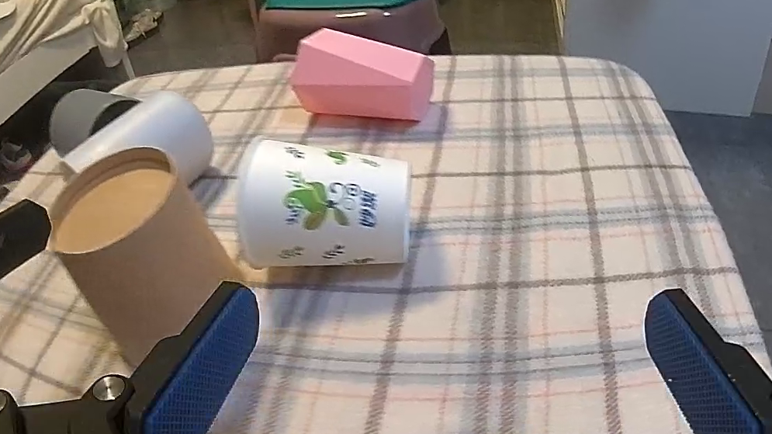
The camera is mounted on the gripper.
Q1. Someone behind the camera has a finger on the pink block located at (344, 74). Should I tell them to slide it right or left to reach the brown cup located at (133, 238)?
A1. left

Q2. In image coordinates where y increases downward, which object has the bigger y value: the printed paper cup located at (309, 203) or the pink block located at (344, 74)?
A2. the printed paper cup

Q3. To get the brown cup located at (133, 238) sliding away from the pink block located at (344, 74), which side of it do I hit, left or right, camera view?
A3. right

